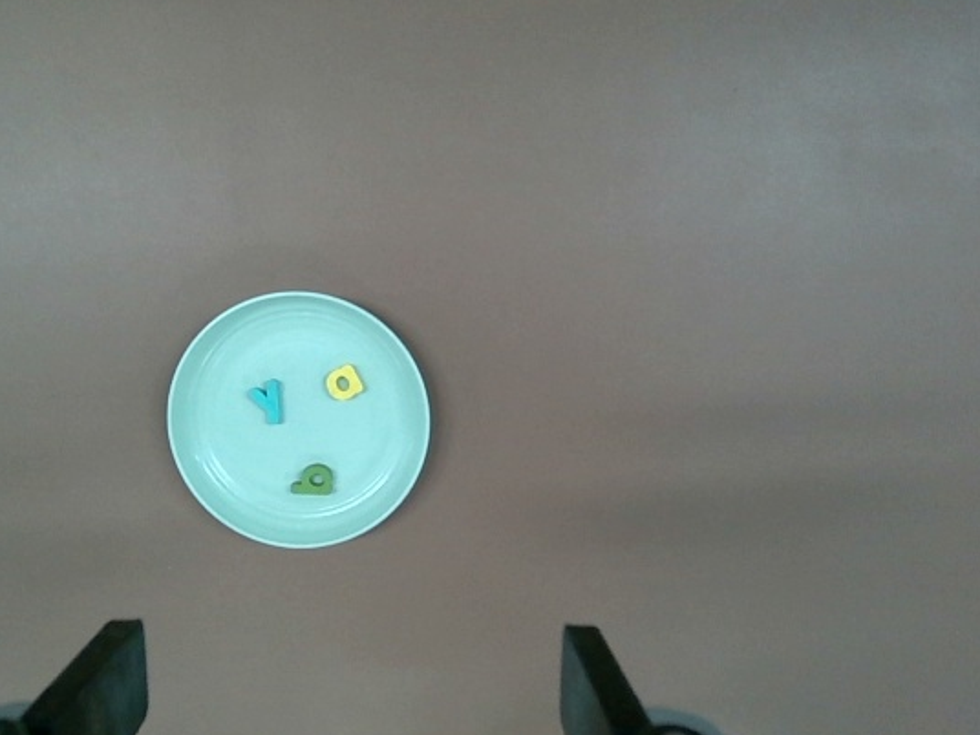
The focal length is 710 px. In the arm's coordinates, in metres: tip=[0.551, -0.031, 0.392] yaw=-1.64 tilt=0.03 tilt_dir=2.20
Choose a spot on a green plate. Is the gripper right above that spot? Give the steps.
Green plate: at (222, 463)
Going straight down, the gripper lands at: (400, 392)
Error right in the picture ~ -0.141 m
Error up in the picture ~ -0.057 m
Picture right, in the arm's axes = (cos(yaw), sin(yaw)) = (cos(-1.64), sin(-1.64)) = (-0.069, -0.998)
Picture up, in the arm's axes = (-sin(yaw), cos(yaw)) = (0.998, -0.069)
Move = error right * picture right + error up * picture up = -0.141 * (-0.069, -0.998) + (-0.057) * (0.998, -0.069) = (-0.047, 0.145) m
Target = tip + move = (0.551, -0.031) + (-0.047, 0.145) = (0.504, 0.114) m
Length of the move = sqrt((-0.047)**2 + 0.145**2) = 0.152 m
Lined up (within 0.02 m)? 0.152 >= 0.02, so no
